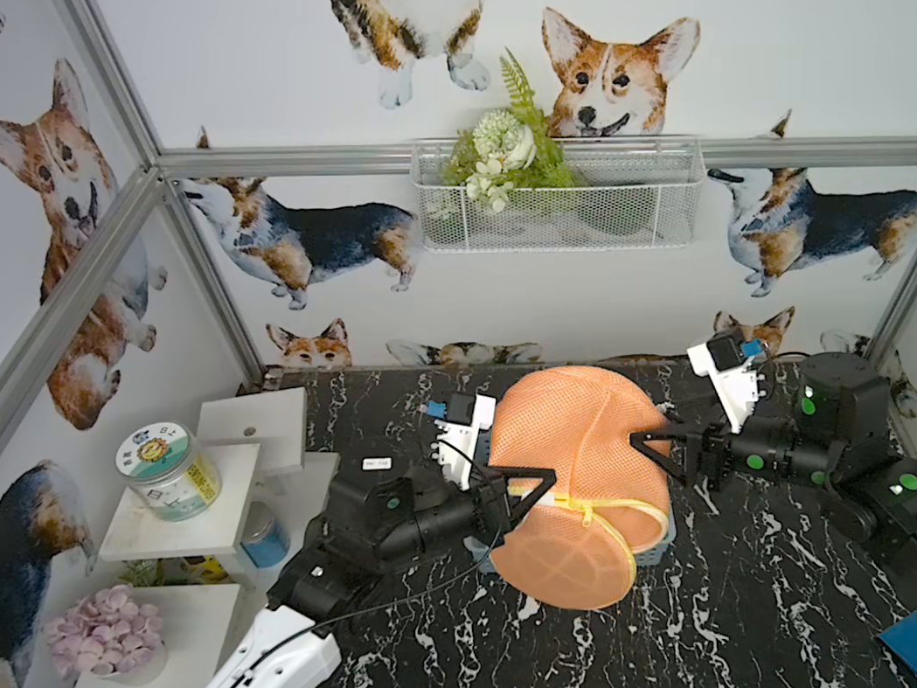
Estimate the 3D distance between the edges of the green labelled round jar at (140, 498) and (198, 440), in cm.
8.7
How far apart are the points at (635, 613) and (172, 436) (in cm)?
63.4
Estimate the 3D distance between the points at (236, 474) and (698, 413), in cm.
75.7
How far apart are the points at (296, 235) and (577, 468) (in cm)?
67.2
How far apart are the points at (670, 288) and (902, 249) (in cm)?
38.7
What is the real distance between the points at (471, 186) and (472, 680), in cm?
64.5
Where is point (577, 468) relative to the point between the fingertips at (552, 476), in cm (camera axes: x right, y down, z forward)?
2.5, -0.8, 0.1
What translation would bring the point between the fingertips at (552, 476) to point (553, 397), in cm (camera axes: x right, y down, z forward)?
0.0, -8.0, -3.3
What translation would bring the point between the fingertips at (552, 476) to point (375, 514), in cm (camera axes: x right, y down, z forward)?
-14.8, 2.0, -14.2
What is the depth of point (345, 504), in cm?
51.8
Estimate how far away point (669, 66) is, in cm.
87.8
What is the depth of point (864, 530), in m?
0.52
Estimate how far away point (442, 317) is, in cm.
121.5
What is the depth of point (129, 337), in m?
0.89
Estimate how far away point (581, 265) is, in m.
1.12
